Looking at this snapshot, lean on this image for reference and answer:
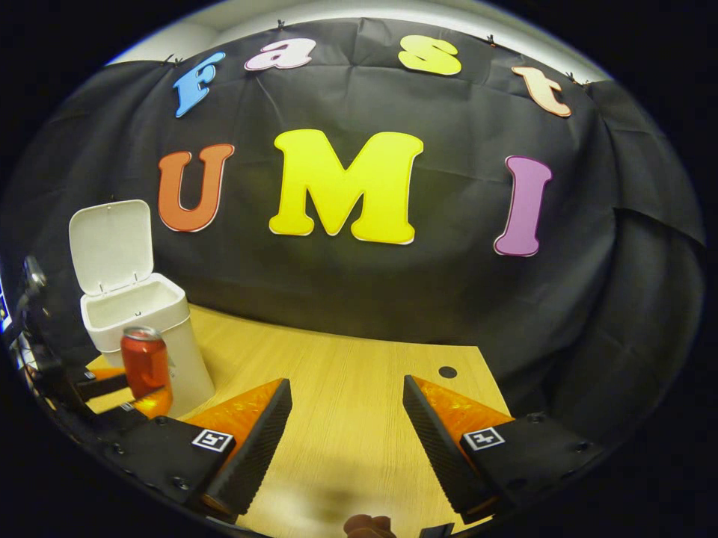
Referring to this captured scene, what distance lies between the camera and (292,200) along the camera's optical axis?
0.543 metres

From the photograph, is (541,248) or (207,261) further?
(207,261)

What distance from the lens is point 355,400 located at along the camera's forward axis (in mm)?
454

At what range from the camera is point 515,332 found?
0.599 meters

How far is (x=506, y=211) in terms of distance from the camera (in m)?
0.482

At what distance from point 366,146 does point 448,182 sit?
20.9cm

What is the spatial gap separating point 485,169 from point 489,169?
0.012 m

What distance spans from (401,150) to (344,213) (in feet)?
0.714

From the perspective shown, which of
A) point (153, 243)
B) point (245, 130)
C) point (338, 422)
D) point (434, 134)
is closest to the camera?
point (338, 422)

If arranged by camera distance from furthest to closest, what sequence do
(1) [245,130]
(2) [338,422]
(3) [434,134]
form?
(1) [245,130]
(3) [434,134]
(2) [338,422]

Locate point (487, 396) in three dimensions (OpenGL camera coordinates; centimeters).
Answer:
(33.2, -36.2, -45.7)

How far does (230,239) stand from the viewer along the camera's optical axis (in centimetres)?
59.4

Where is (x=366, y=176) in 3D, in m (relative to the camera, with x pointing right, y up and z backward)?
(0.018, 0.240, -0.507)

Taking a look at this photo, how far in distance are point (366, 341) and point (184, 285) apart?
665mm

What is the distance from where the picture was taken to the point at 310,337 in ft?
2.228

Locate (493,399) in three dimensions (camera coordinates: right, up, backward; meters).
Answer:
(0.346, -0.369, -0.444)

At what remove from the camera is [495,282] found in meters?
0.553

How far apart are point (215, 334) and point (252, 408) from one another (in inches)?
25.90

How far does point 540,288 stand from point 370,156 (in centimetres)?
60.5

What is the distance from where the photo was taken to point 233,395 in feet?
1.330

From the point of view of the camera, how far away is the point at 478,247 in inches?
20.65

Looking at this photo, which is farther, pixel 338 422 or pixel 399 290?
pixel 399 290
